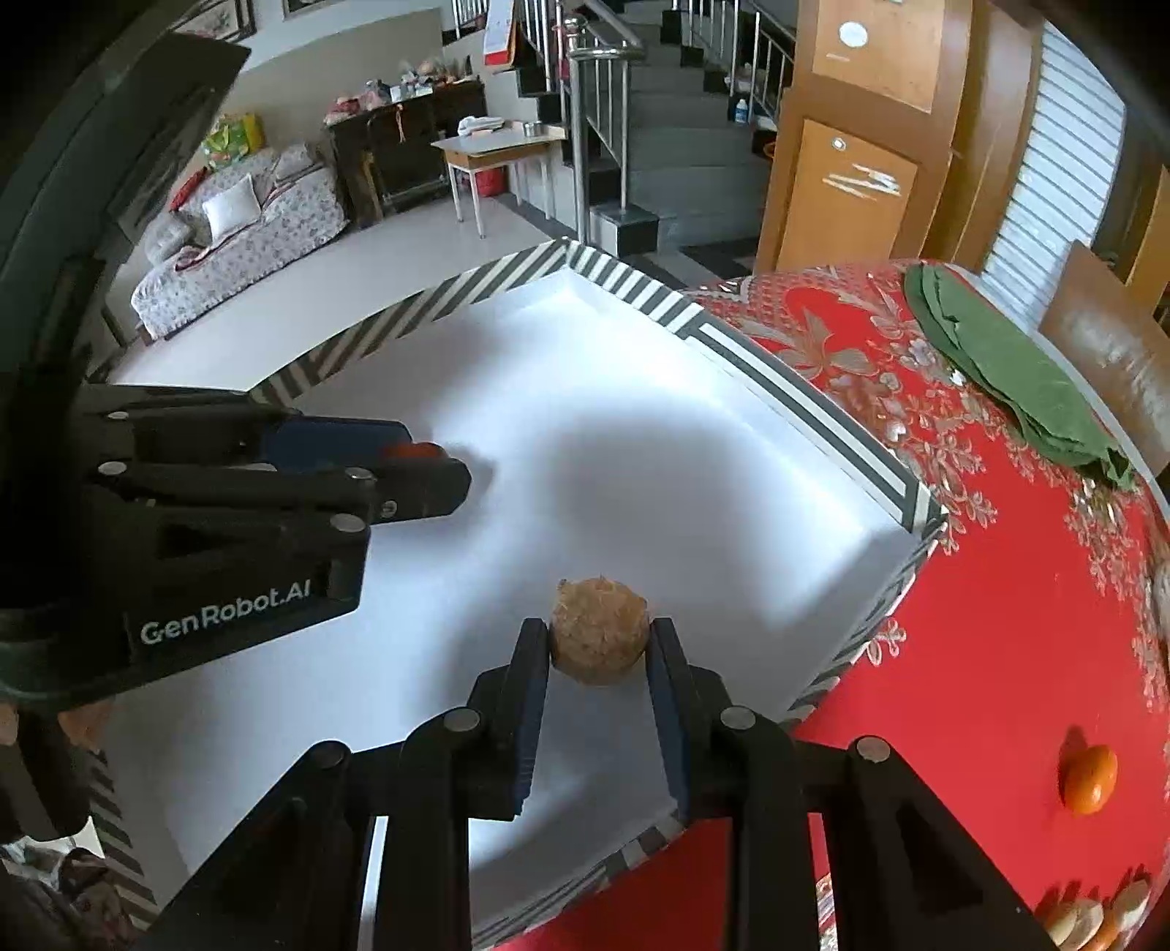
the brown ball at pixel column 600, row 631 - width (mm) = 26
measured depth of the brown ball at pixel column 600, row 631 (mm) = 112
